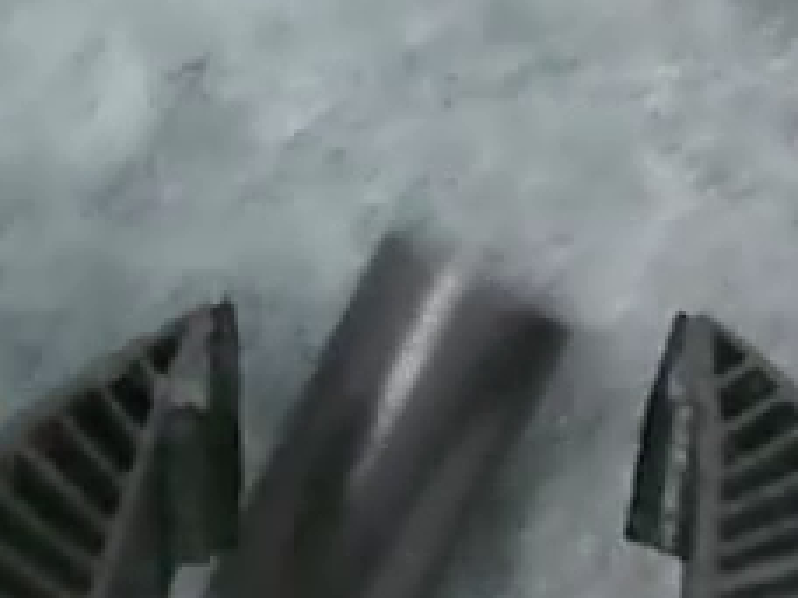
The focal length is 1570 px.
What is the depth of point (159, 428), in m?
0.112
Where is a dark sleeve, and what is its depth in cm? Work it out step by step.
Position in the image: (393, 456)
Edge pixels: (289, 415), (473, 508)
Apparent size = √((473 - 289)² + (508 - 415)²) = 206 px
True size ≈ 1.7 cm
Distance from the camera = focal length · true size / apparent size = 1570 · 1.7 / 206 = 13.0 cm
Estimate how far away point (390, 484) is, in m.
0.130
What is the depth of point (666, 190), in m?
0.144
